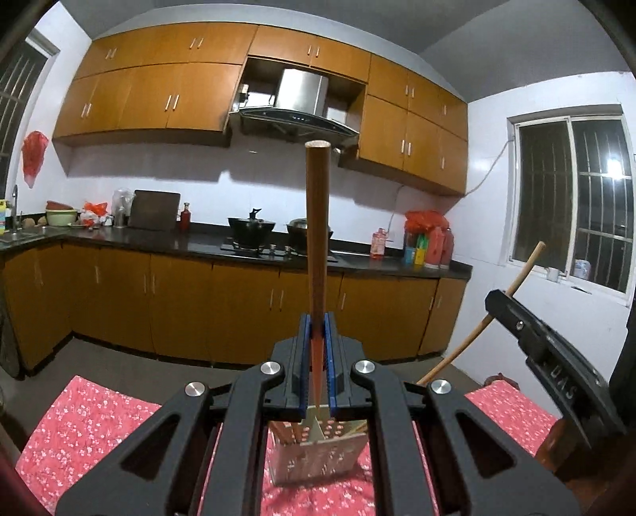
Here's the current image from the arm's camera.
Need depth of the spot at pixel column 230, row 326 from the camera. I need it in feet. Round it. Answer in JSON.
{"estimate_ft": 4}
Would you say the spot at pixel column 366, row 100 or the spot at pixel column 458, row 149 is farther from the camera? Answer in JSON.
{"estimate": "spot at pixel column 458, row 149"}
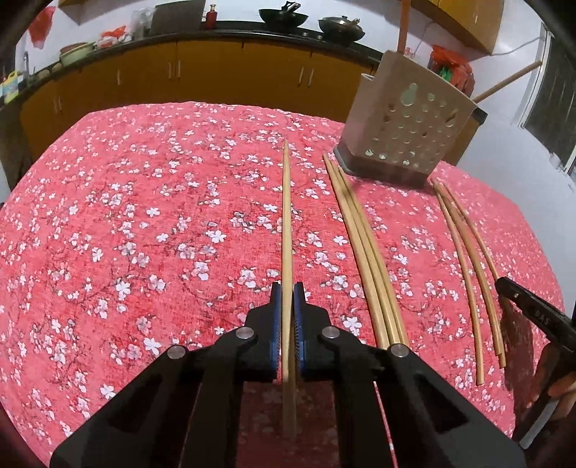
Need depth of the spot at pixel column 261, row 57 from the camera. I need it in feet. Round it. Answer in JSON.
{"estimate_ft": 3}
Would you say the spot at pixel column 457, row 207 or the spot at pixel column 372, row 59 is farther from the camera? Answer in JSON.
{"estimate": "spot at pixel column 372, row 59"}
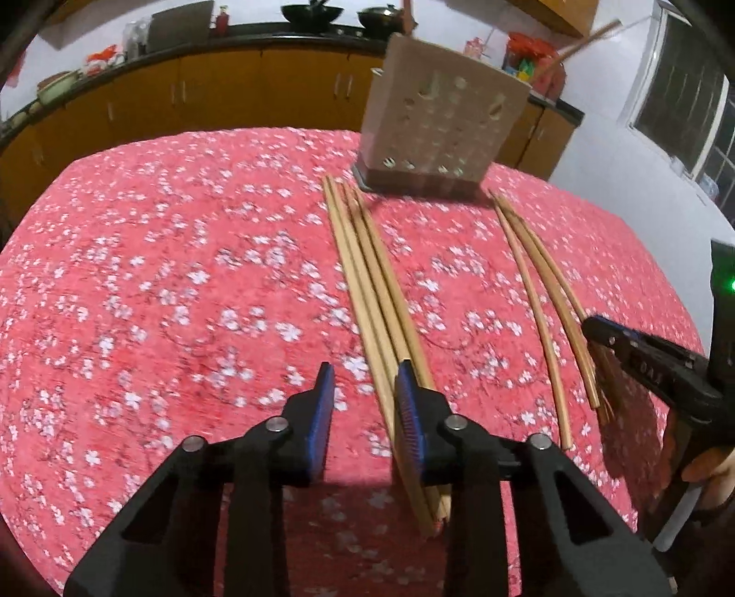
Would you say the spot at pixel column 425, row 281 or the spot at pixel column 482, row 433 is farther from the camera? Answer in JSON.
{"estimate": "spot at pixel column 425, row 281"}
